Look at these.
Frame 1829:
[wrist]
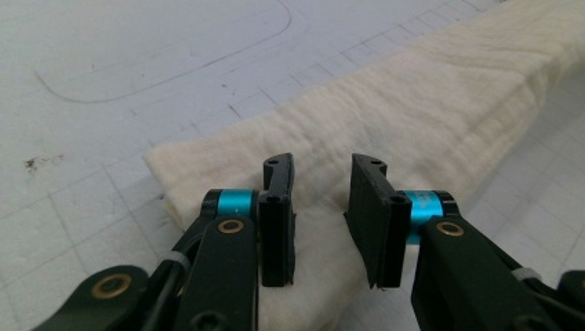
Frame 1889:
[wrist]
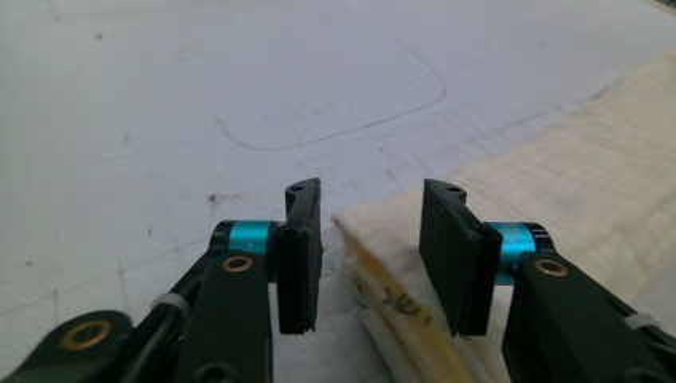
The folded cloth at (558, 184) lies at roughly 0.18 m from the camera.
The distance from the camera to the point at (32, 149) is 0.15 m.
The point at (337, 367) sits 0.11 m from the camera.
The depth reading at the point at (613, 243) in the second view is 0.16 m.
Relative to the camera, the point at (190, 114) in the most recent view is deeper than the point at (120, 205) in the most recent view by 0.04 m.
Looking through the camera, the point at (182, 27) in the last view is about 0.23 m away.
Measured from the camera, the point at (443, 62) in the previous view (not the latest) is 0.18 m away.
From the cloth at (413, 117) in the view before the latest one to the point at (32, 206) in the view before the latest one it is 0.16 m.
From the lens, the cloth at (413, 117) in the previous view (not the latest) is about 0.15 m away.
